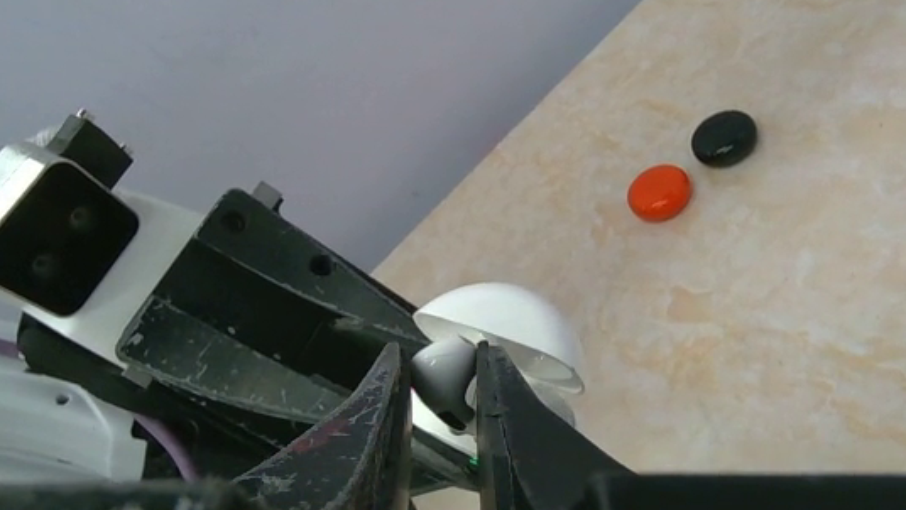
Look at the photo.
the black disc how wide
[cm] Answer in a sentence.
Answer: The span of the black disc from edge to edge is 4.7 centimeters.
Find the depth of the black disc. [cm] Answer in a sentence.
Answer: In camera coordinates, the black disc has a depth of 49.9 centimeters.
